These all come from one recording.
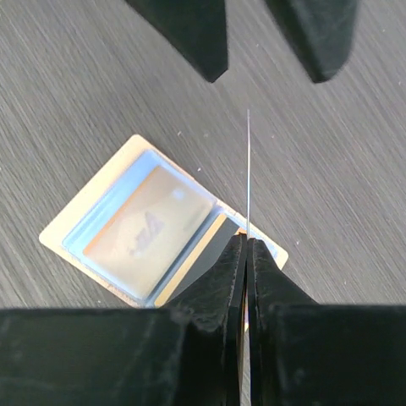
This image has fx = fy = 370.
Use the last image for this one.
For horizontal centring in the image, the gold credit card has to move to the right.
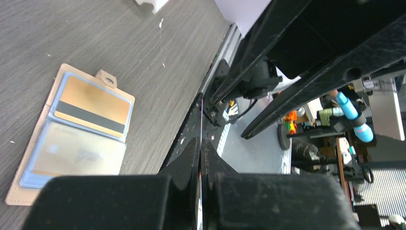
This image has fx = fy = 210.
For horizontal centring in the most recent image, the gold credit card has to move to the right.
